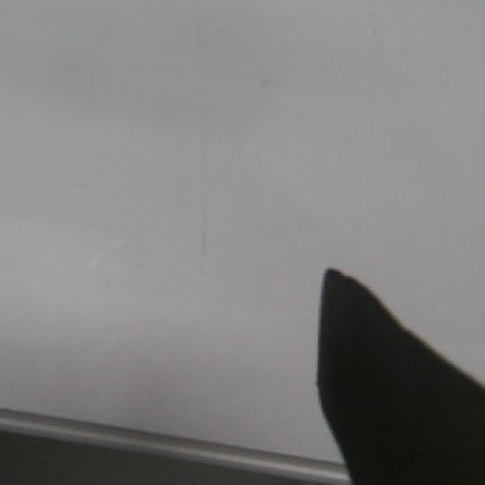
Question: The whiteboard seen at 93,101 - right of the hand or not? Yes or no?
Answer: no

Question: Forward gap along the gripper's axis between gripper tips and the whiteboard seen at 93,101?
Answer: 22.8 cm

